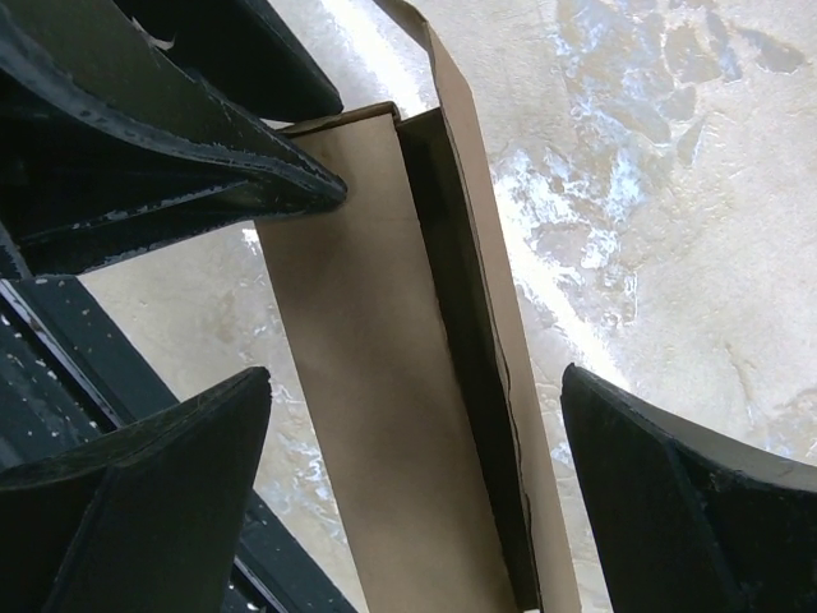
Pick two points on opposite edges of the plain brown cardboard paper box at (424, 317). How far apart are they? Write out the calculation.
True span ≈ 7.5 cm
Edges: (291, 347), (516, 297)
Span in pixels = √((516 - 291)² + (347 - 297)²) = 230 px
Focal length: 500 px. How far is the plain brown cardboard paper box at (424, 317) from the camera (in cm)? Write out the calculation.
Distance from the camera = focal length × true span / span in pixels = 500 × 7.5 / 230 = 16.3 cm
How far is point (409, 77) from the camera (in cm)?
23.3
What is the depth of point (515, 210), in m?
0.240
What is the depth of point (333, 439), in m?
0.162
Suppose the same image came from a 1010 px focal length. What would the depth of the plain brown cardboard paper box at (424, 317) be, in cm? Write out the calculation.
Distance from the camera = focal length × true span / span in pixels = 1010 × 7.5 / 230 = 32.9 cm
